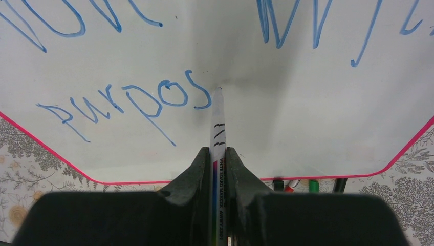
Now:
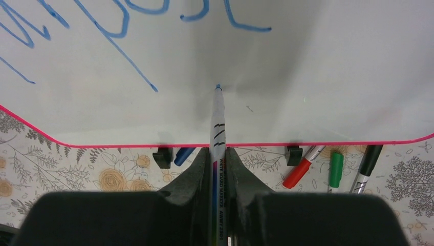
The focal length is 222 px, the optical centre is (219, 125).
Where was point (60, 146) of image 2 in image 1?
[90, 181]
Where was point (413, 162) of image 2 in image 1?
[374, 186]
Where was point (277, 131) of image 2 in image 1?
[263, 167]
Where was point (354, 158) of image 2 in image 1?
[328, 184]
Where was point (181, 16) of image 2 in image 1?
[193, 105]
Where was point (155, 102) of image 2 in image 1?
[172, 151]
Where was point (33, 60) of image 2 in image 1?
[91, 128]
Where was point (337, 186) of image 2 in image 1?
hidden
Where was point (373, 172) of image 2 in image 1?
hidden
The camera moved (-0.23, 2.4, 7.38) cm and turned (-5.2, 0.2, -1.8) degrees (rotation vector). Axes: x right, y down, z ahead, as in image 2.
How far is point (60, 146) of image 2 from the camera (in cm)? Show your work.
Match in image 1: (90, 181)
Lens distortion: small
Without the rotation = (90, 181) rotated by (5.2, -0.2, 1.8) degrees = (90, 156)
Shift in x = 90 - 60 = 30 px
Pixels from centre = 90 - 219 = -129 px
Depth = (focal length * move right - pixels from centre * move ahead) / shift = (222 * (-0.23) - (-129) * 7.38) / 30 = (-51.06 - (-952.02)) / 30 = 900.96 / 30 = 30.0 cm
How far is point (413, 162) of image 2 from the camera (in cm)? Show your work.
Match in image 1: (374, 186)
Lens distortion: small
Without the rotation = (374, 186) rotated by (5.2, -0.2, 1.8) degrees = (368, 169)
Shift in x = 368 - 413 = -45 px
Pixels from centre = 368 - 219 = 149 px
Depth = (focal length * move right - pixels from centre * move ahead) / shift = (222 * (-0.23) - 149 * 7.38) / (-45) = (-51.06 - 1099.62) / (-45) = -1150.68 / (-45) = 25.6 cm
